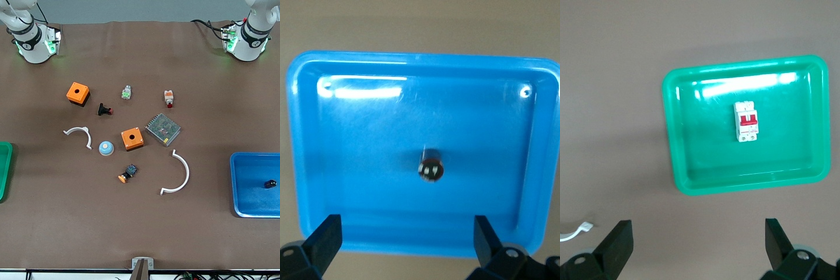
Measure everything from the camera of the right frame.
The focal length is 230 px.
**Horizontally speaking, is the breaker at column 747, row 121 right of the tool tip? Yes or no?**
yes

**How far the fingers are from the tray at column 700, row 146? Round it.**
approximately 33cm

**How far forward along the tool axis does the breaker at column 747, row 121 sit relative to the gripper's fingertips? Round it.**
approximately 26cm

